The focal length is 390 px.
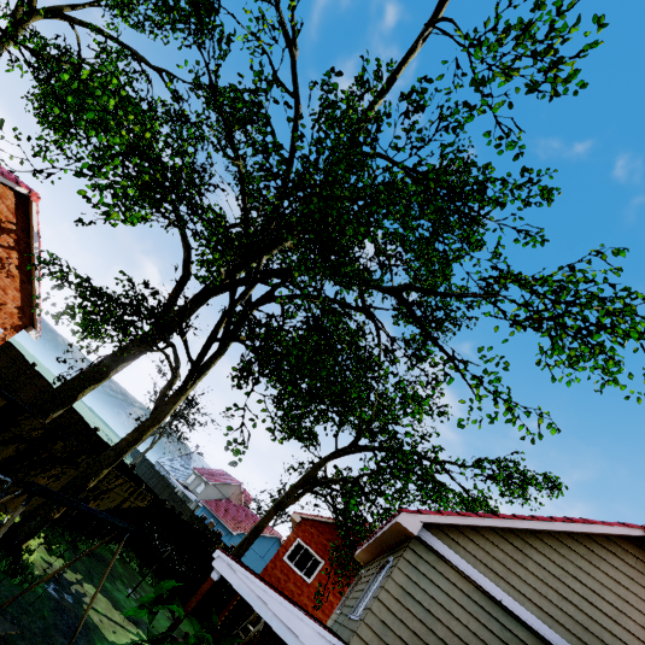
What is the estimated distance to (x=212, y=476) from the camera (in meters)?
60.0

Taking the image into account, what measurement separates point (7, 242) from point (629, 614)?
2133cm

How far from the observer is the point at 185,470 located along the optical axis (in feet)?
238

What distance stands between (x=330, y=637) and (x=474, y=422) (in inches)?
255

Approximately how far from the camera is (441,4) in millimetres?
12956

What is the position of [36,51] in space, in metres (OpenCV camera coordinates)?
(-15.77, -14.83, 21.42)

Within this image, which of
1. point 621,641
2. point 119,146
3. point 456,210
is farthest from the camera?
point 456,210

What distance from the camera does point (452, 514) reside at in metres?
8.54

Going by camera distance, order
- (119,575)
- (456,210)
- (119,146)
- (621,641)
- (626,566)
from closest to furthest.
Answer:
(621,641) < (626,566) < (119,146) < (119,575) < (456,210)

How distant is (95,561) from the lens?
40.5 ft

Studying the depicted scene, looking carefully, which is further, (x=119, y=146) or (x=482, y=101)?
(x=119, y=146)

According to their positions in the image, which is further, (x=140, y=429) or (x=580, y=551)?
(x=140, y=429)

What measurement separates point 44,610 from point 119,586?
219 inches

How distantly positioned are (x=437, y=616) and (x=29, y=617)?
807cm

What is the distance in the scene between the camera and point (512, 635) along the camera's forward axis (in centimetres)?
750

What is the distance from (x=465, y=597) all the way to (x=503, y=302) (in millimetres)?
8334

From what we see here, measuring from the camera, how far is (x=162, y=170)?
1179 cm

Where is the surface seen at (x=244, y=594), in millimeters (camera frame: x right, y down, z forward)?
(-1650, 5708, 7658)

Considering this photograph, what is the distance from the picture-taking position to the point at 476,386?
11.6m

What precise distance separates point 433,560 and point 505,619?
166cm

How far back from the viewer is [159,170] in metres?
12.7

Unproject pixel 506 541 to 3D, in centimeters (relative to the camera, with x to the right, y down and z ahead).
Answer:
(409, 492, 852)

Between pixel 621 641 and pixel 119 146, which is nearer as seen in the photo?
pixel 621 641
